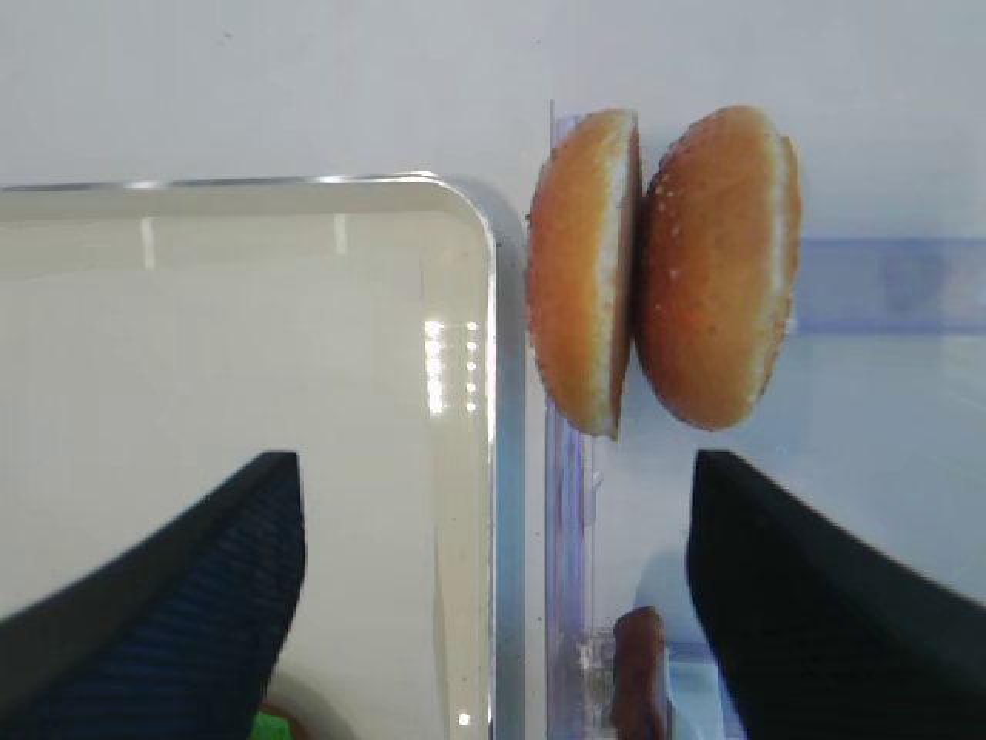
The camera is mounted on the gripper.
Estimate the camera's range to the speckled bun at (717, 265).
18.6 cm
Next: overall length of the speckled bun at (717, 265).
8.7 cm
